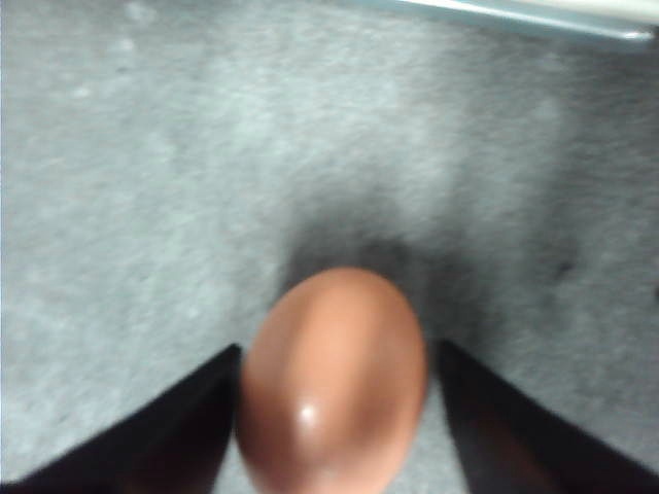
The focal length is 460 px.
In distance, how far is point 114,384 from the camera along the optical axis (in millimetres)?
146

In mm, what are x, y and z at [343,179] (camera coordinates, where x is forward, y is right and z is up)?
(133, 2, 19)

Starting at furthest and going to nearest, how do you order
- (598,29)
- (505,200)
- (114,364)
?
(114,364) > (505,200) > (598,29)

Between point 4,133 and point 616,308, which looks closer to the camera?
point 616,308

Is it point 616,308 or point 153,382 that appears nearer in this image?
point 616,308

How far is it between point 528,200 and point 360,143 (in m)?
0.048

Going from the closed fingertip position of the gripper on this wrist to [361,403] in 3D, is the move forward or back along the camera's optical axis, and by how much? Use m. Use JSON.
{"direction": "back", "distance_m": 0.029}

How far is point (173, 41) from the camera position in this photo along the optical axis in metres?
0.144

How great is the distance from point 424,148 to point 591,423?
0.085 m

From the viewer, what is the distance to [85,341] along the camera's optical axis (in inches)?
5.82

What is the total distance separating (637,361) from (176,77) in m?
0.152

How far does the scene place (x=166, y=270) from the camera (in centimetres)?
14.3

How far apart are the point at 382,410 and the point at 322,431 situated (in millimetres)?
13

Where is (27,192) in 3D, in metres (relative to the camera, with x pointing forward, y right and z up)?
(0.153, -0.102, 0.017)

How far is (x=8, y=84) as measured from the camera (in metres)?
0.155

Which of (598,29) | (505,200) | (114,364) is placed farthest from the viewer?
(114,364)

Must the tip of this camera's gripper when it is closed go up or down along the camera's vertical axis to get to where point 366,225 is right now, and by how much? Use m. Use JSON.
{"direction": "up", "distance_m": 0.035}

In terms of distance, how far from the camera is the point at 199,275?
14.1cm

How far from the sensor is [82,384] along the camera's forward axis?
5.82 inches

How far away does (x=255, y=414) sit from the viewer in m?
0.098

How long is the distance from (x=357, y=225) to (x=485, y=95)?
50mm

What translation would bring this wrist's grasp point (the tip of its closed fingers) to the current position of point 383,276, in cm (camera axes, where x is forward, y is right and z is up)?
(0.8, 1.2, 2.1)

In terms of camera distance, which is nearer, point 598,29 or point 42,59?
point 598,29

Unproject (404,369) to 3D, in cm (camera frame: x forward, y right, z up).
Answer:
(10.1, 1.4, -2.7)

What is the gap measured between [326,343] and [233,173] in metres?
0.067

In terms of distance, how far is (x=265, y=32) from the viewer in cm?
13.9

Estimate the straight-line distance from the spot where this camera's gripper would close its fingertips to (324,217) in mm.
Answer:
40
